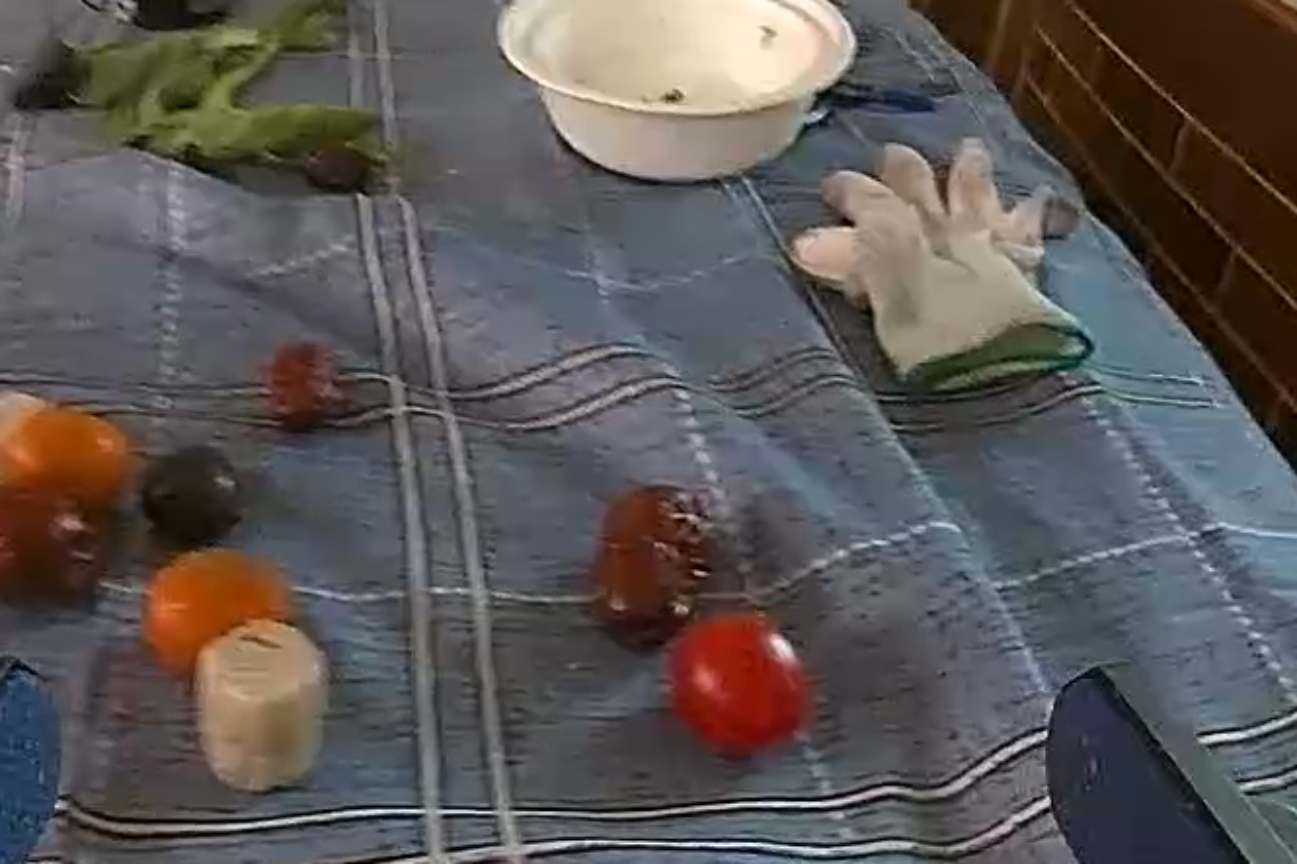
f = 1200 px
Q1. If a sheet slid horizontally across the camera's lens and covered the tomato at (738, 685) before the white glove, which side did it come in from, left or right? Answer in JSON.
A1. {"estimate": "left"}

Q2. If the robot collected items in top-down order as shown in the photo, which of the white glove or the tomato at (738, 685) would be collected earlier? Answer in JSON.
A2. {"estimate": "the white glove"}

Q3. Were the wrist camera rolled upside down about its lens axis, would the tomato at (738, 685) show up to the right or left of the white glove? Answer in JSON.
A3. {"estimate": "right"}

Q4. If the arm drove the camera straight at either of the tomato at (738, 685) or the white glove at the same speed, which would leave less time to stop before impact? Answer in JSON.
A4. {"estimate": "the tomato"}

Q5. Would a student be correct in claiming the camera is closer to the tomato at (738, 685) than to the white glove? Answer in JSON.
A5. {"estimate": "yes"}

